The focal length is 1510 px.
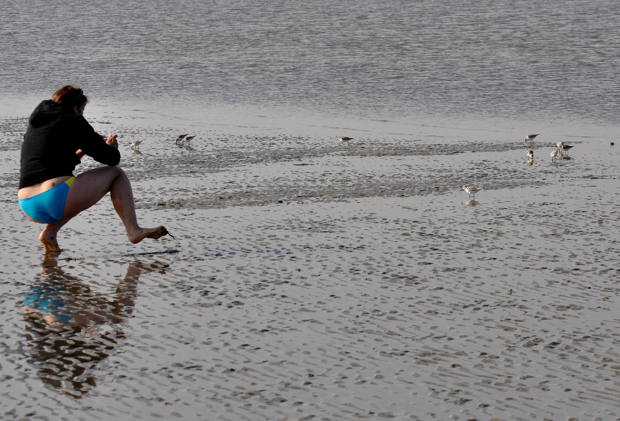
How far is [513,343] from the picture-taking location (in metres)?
8.97

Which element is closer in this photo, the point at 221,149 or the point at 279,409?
the point at 279,409

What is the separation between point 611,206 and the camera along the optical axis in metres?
15.8

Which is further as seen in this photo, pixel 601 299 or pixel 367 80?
pixel 367 80

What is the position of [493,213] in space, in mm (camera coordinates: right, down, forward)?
(1855, 27, 15294)

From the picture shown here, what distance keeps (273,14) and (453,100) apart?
38603 millimetres

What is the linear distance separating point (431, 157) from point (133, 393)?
46.8 feet

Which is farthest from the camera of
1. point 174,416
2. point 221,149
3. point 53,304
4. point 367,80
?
point 367,80

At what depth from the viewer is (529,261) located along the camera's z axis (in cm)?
1213

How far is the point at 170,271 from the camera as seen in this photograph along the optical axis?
11.4 meters

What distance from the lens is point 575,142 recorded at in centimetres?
2434

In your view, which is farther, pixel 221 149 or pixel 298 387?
pixel 221 149

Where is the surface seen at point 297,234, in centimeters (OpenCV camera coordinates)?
(-11, 22, 1361)

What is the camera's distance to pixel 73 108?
39.3 feet

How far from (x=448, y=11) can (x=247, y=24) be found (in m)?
11.2

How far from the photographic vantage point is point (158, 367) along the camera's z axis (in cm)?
819

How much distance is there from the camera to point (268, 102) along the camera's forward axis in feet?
108

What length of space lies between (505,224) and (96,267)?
452 centimetres

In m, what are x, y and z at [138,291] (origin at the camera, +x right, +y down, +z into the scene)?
(-1.20, 0.56, 10.57)

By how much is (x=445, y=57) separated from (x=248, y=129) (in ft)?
62.1

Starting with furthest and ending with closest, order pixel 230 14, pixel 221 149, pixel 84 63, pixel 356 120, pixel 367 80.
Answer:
1. pixel 230 14
2. pixel 84 63
3. pixel 367 80
4. pixel 356 120
5. pixel 221 149

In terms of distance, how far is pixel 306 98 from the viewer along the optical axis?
111 ft

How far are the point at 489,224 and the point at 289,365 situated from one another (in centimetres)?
642
